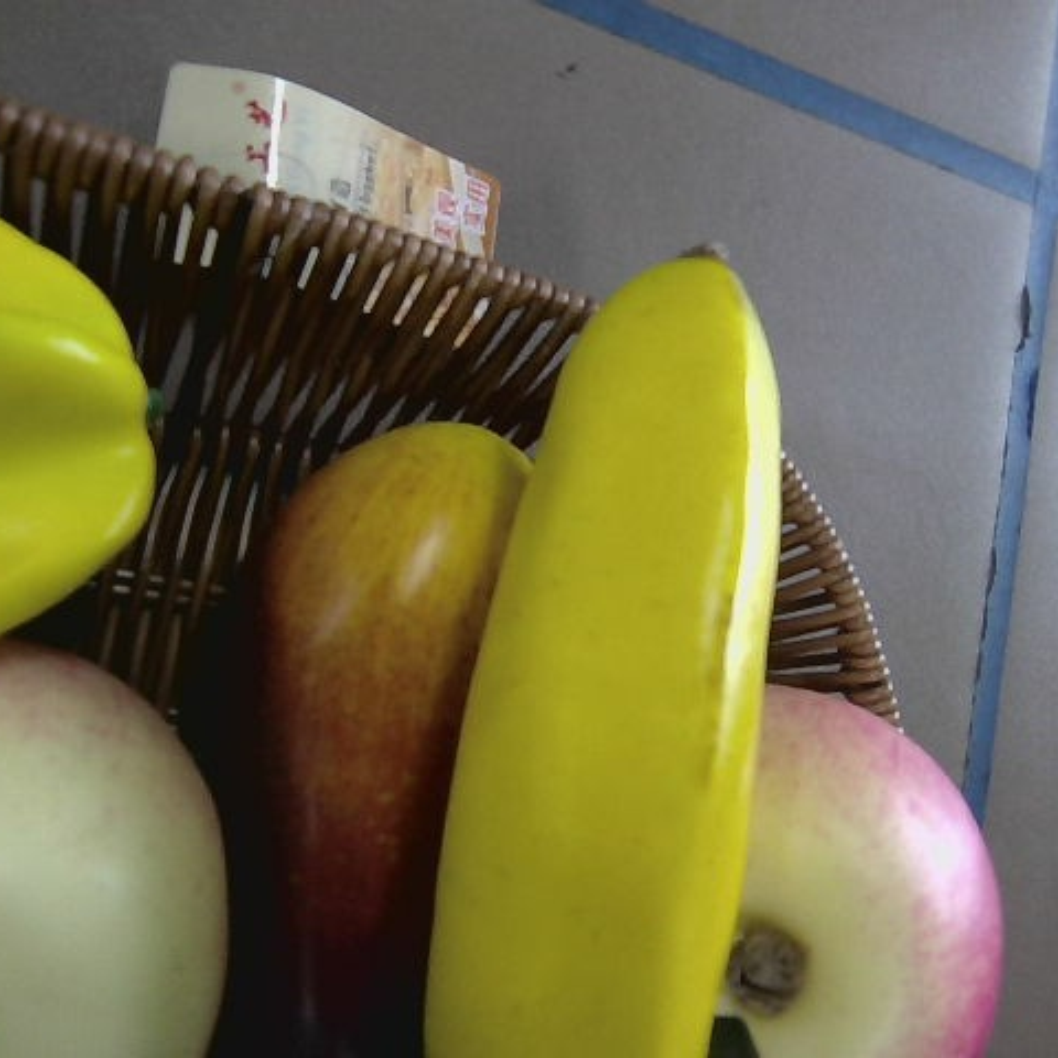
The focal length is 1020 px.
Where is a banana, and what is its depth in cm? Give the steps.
Position in the image: (589, 876)
Edge pixels: (480, 645), (763, 678)
Size in the image = √((763 − 480)² + (678 − 645)²) = 285 px
Actual size ≈ 3.5 cm
Distance from the camera = focal length × actual size / size in the image = 1020 × 3.5 / 285 = 12.5 cm
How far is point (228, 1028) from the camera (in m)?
0.143
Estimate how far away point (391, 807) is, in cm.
13.9
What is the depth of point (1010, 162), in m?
0.288
